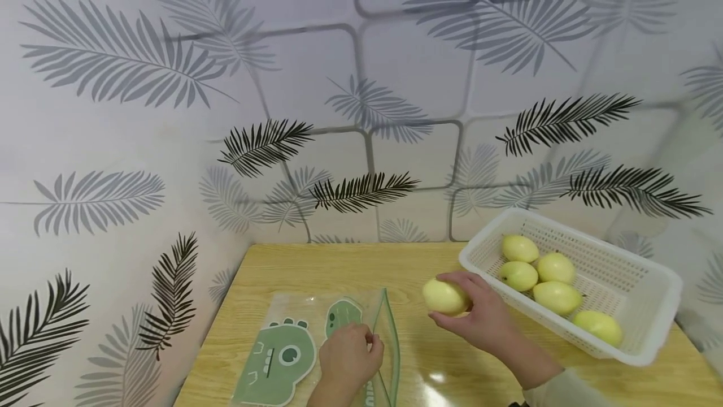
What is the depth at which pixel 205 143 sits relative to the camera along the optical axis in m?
0.61

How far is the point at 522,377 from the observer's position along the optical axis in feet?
1.23

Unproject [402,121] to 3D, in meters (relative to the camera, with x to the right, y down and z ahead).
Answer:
(0.083, -0.181, 0.580)

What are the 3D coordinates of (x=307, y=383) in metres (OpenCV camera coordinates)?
(-0.101, 0.383, 0.562)

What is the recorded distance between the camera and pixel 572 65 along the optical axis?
49.3cm

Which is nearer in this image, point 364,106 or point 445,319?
point 445,319

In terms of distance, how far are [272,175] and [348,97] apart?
276 millimetres

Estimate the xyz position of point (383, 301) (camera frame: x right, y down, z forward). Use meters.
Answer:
(0.047, 0.214, 0.580)

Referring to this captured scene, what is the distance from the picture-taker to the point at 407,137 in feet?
1.99

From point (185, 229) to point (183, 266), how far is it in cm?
8.7

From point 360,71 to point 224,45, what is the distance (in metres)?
0.23

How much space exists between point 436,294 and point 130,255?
0.51 meters

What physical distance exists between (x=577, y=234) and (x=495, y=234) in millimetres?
175

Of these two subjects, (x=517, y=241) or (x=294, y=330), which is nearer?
(x=294, y=330)

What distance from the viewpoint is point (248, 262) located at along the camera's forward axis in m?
0.84

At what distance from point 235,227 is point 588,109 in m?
0.85

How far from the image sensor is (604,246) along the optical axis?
0.64 meters

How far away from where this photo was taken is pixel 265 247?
2.846 ft

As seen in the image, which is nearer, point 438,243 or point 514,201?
point 514,201

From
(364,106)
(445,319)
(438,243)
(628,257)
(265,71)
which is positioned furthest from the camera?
(438,243)

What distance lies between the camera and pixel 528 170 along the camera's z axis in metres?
0.66

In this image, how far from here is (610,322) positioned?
0.53m

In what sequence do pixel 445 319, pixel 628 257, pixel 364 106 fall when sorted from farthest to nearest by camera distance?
pixel 628 257 → pixel 364 106 → pixel 445 319
